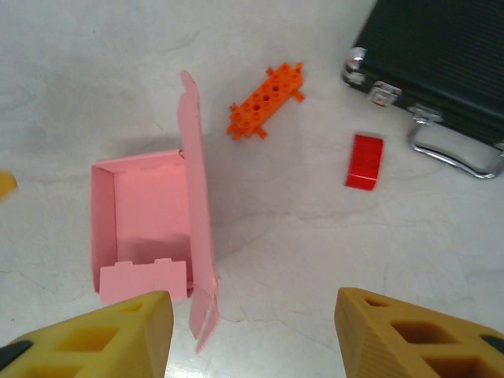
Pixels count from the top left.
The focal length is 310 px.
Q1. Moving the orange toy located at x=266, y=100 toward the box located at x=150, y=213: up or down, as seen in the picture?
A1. down

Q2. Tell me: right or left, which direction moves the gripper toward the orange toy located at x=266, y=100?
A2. right

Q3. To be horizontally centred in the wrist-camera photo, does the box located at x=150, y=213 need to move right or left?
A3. right

